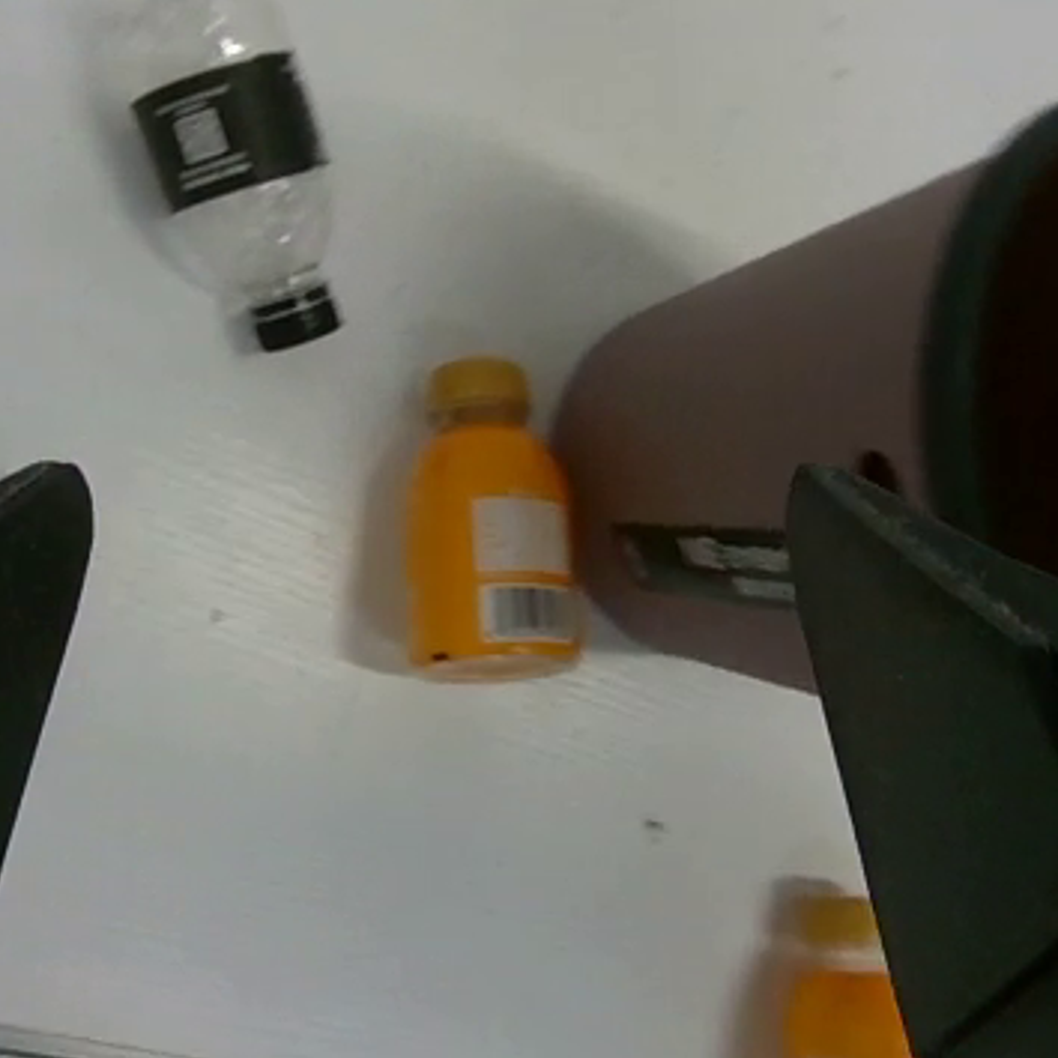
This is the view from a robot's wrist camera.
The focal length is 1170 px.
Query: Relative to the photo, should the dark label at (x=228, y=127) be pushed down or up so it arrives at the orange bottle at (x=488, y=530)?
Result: Down.
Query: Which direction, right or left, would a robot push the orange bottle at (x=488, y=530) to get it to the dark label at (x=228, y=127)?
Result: Left.
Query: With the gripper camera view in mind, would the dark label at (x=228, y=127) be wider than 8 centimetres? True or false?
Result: False.
